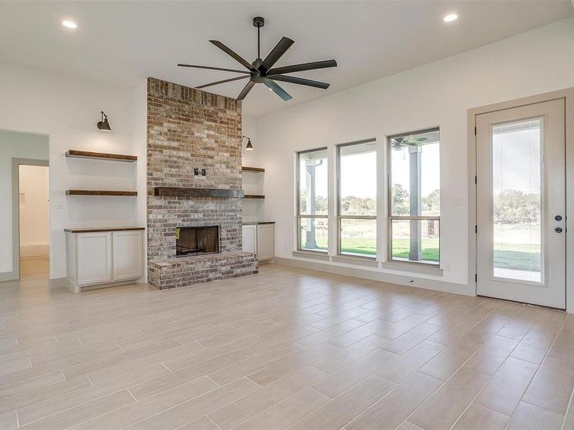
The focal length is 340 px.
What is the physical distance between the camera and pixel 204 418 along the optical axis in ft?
6.08

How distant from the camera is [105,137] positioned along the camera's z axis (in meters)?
5.52

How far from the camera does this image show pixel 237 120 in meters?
6.47

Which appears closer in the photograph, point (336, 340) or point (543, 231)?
point (336, 340)

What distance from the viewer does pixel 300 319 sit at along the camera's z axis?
3.52 m

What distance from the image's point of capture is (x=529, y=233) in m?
4.07

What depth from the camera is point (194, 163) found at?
5.84 m

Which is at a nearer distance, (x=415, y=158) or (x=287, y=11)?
(x=287, y=11)

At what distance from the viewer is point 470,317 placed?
365 centimetres

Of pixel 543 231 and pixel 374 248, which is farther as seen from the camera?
pixel 374 248

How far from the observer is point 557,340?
118 inches

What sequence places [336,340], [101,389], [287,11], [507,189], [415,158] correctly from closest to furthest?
[101,389] < [336,340] < [287,11] < [507,189] < [415,158]

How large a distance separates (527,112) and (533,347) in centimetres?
273

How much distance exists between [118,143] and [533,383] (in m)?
6.11

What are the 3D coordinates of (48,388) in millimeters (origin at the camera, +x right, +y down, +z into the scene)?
(-1571, 1140, 2163)

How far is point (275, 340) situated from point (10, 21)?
447 centimetres

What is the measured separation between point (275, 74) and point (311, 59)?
3.78 feet

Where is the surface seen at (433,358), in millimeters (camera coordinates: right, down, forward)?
(1129, 1115, 2627)

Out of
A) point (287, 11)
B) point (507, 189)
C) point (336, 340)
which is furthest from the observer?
point (507, 189)

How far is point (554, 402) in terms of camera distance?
2080mm

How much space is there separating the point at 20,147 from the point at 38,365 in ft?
15.9

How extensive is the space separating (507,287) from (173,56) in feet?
17.3

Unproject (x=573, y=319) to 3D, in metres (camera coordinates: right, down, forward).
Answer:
(2.96, 1.09, 3.55)
